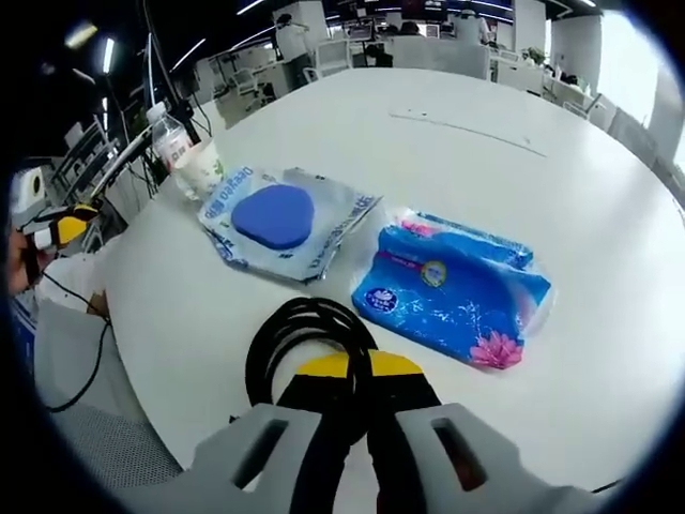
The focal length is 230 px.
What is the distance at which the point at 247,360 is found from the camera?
0.136m

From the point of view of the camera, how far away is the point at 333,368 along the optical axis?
0.089m

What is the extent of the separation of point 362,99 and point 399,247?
1.531 feet

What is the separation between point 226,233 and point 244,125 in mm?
440

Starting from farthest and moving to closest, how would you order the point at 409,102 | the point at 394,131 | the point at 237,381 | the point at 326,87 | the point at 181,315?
1. the point at 326,87
2. the point at 409,102
3. the point at 394,131
4. the point at 181,315
5. the point at 237,381

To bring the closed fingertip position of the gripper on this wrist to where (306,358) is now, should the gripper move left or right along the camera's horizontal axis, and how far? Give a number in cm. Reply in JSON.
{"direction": "left", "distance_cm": 4.4}

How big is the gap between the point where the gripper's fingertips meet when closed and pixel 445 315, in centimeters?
5.5

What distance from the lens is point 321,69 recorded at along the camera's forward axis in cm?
202.0

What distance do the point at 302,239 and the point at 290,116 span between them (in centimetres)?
40.6

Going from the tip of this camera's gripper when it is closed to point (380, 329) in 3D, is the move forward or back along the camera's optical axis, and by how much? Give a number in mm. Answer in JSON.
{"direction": "forward", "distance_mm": 22}

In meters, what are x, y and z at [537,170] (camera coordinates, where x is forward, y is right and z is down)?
(0.227, 0.264, -0.114)

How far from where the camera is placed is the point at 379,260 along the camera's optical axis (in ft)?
0.529

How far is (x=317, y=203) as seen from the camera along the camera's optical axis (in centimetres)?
22.1

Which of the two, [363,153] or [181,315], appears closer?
[181,315]

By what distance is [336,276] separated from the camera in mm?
180

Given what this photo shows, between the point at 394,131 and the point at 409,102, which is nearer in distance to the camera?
the point at 394,131

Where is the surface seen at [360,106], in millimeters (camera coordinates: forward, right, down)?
(413, 16, -308)

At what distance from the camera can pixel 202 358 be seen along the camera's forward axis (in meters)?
0.149

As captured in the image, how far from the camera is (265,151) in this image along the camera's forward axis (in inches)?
13.60

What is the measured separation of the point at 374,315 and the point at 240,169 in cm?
25.4

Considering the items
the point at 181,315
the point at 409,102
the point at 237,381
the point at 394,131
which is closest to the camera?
the point at 237,381

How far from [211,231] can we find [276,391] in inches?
7.63

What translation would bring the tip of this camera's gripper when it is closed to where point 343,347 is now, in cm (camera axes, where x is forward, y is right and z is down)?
(1.9, -1.8, 1.2)

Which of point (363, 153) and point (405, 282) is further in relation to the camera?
point (363, 153)

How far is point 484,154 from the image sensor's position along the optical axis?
0.838 ft

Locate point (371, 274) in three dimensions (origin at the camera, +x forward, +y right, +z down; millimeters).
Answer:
(166, 14, 18)

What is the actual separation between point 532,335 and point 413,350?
9.6cm
